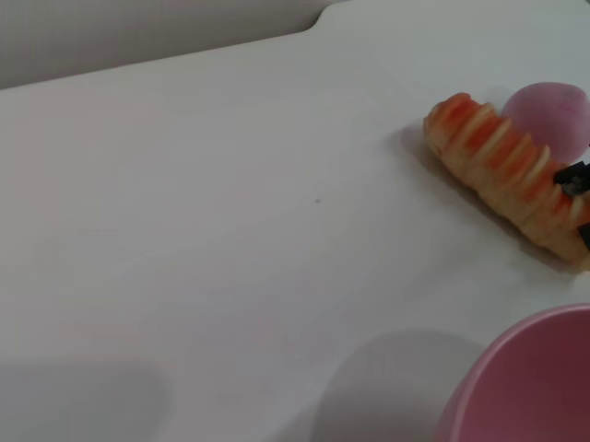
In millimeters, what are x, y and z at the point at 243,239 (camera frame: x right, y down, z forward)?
(-23, 9, 292)

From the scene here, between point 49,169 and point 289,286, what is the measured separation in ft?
0.434

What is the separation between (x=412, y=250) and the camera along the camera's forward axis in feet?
1.069

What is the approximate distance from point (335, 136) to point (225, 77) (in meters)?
0.081

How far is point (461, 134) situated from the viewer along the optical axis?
347 millimetres

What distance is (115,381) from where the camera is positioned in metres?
0.227

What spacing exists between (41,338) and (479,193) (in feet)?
0.885

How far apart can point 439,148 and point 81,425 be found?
0.262 m

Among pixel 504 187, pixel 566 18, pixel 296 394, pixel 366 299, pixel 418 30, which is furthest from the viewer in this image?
pixel 566 18

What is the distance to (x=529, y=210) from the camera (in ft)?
1.123

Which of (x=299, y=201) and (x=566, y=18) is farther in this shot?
(x=566, y=18)

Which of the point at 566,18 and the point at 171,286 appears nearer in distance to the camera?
the point at 171,286

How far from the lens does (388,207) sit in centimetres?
34.2

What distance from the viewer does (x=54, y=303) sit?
239mm

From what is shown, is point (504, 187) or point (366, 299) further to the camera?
point (504, 187)

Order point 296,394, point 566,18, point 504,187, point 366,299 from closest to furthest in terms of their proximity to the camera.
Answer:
point 296,394 < point 366,299 < point 504,187 < point 566,18

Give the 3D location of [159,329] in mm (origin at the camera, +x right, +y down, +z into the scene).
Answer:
(-57, 47, 247)

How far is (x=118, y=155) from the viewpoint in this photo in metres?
0.299

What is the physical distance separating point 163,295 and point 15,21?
0.172m

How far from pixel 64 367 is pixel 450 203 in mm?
248

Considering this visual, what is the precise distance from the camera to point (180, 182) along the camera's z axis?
0.990ft

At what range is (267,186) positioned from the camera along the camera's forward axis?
32.0 cm

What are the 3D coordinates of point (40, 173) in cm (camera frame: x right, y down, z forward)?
(-12.1, -2.4, 27.7)
